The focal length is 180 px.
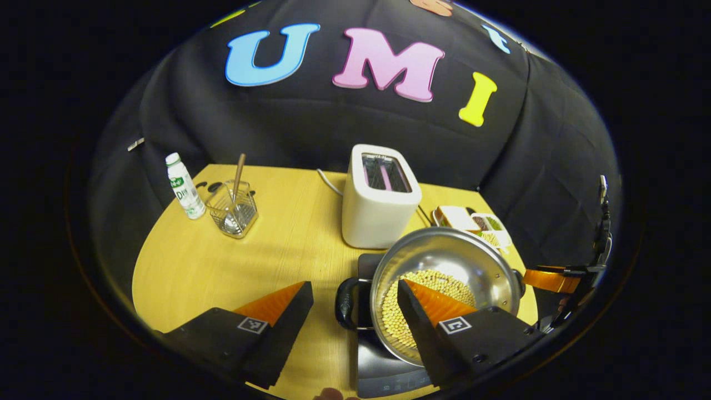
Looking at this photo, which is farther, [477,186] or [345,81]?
[477,186]

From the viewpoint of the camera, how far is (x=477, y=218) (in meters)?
0.456

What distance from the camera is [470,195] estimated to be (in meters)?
0.602

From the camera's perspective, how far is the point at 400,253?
0.232 m

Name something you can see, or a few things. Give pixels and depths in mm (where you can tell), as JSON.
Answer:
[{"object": "toaster", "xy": [380, 197], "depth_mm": 263}, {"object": "induction cooktop", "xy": [383, 366]}, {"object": "pot", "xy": [444, 278], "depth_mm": 253}, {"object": "sandwich", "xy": [457, 216], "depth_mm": 411}]

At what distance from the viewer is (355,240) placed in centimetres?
34.4

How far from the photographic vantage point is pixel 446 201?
53.8cm

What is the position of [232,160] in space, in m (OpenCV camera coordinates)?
(-0.493, -0.197, 0.573)

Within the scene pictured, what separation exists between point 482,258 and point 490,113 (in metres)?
0.746

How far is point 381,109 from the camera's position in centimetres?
53.7

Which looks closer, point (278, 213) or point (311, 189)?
point (278, 213)

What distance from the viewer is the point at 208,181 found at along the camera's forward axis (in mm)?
456

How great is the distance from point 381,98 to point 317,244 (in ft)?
1.811

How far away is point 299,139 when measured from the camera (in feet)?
1.915

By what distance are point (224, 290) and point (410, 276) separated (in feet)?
1.099

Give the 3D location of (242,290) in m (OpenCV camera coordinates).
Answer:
(-0.206, 0.181, 0.239)

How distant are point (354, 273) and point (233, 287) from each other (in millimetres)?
243

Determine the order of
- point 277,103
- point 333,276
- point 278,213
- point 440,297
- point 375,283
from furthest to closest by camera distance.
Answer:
point 277,103 > point 278,213 > point 333,276 > point 375,283 > point 440,297
